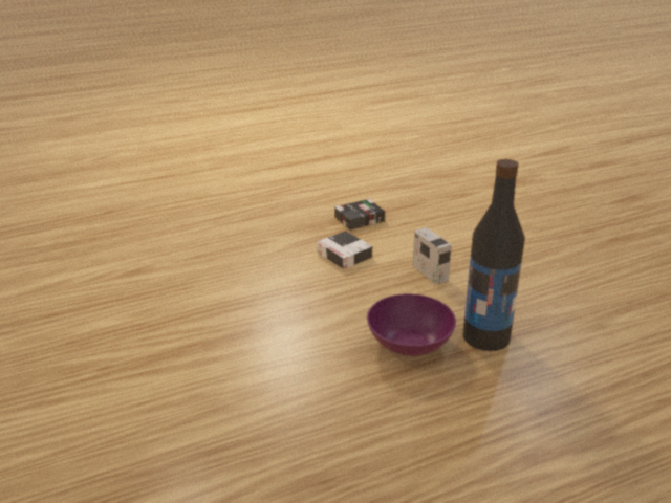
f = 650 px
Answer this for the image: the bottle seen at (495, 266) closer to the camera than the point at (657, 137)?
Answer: Yes.
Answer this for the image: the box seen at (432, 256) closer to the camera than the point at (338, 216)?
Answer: Yes.
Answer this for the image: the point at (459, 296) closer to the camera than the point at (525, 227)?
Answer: Yes.
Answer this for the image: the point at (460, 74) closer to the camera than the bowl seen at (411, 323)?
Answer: No.
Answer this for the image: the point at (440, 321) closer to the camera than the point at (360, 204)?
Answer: Yes.
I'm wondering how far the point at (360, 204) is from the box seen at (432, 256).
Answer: Looks like 0.30 meters.
